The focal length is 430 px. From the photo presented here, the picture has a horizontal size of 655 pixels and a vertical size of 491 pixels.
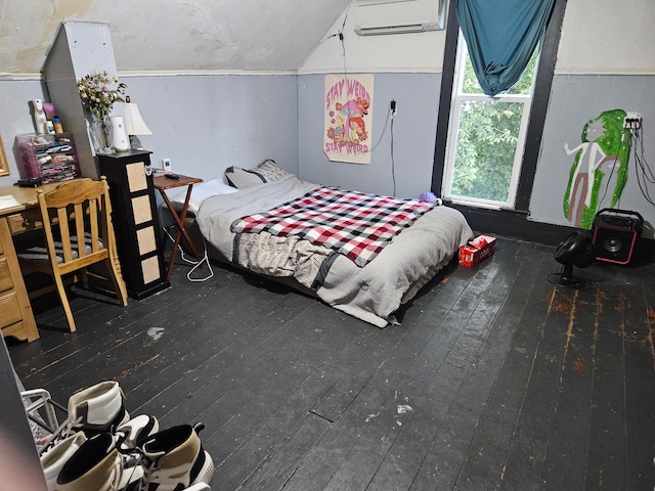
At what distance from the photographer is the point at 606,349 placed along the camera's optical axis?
2.38 metres

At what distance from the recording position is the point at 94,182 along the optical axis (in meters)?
2.43

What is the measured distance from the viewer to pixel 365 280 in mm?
2609

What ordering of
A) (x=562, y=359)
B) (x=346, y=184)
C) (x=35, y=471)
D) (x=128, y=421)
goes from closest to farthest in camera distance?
(x=35, y=471), (x=128, y=421), (x=562, y=359), (x=346, y=184)

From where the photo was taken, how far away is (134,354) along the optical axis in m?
2.29

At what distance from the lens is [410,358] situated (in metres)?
2.29

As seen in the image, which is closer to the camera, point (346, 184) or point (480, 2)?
point (480, 2)

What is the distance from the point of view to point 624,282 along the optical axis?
124 inches

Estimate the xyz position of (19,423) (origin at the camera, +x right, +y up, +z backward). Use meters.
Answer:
(-0.48, -0.28, -0.67)

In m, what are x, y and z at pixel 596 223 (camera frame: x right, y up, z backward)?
(2.13, 0.17, -3.42)

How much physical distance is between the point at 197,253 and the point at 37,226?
3.93 ft

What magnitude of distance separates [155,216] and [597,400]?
2.69m

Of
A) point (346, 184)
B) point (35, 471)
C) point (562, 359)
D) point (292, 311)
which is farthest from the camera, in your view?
point (346, 184)

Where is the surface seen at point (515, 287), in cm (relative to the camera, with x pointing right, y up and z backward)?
(134, -30, -308)

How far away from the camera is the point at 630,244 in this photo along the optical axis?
3.30m

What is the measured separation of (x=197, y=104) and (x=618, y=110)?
3.44m

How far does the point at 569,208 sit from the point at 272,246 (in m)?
2.61

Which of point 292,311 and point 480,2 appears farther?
point 480,2

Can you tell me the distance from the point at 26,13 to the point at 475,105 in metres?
3.39

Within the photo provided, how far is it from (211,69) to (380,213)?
1974mm

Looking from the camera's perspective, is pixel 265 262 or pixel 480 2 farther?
pixel 480 2

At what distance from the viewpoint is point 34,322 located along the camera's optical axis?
2387 millimetres

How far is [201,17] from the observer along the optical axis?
10.2 ft
